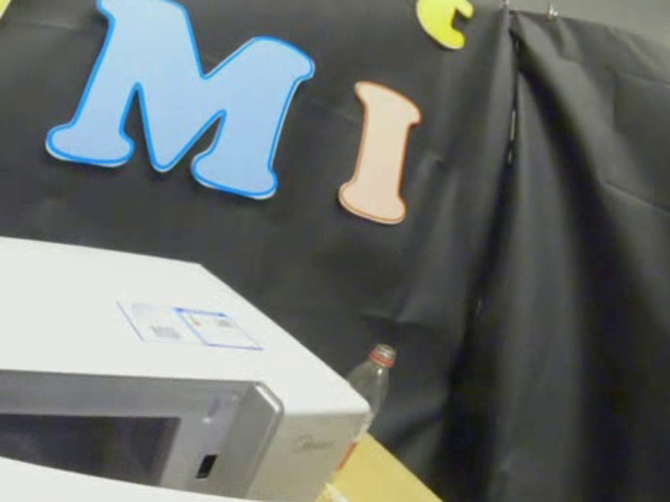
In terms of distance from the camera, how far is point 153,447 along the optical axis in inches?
10.20

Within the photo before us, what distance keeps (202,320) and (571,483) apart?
44.17 inches

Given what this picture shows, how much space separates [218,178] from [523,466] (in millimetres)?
972

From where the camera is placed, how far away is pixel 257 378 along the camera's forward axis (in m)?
0.257

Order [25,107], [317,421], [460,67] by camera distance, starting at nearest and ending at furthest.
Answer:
[317,421], [25,107], [460,67]

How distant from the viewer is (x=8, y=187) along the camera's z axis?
1.510 feet

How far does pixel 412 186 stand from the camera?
94.7cm

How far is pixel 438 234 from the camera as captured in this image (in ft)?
3.328

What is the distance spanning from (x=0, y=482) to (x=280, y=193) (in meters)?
0.673

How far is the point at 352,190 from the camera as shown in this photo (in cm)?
83.8

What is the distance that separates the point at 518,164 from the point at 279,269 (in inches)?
27.86

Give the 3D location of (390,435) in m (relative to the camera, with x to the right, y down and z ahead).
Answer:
(0.149, 0.469, 1.009)

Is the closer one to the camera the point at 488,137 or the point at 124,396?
the point at 124,396

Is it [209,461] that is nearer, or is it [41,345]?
[41,345]

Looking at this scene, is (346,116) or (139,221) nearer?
(139,221)

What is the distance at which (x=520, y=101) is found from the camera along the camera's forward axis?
44.21 inches

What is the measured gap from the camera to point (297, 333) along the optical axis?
2.673ft

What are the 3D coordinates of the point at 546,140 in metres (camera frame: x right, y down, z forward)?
(0.566, -0.351, 1.102)

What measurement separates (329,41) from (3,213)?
2.005ft

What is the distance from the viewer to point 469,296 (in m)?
1.069

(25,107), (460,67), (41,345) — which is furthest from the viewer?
(460,67)

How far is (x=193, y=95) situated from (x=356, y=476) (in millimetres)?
681

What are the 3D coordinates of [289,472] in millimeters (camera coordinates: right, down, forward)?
(-23, 158, 267)
